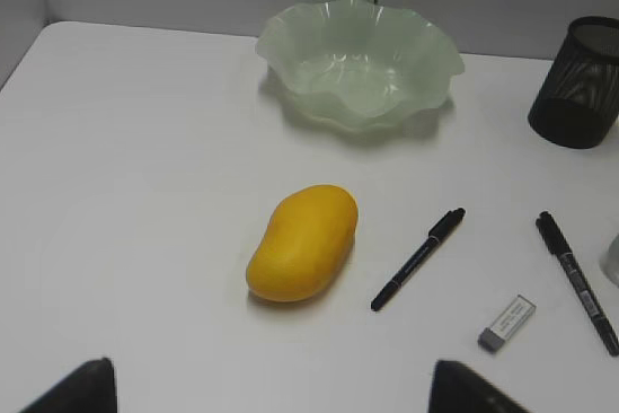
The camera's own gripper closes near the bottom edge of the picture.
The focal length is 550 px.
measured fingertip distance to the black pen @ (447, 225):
0.394 meters
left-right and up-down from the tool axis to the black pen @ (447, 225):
0.157 meters to the right, then 0.078 meters down
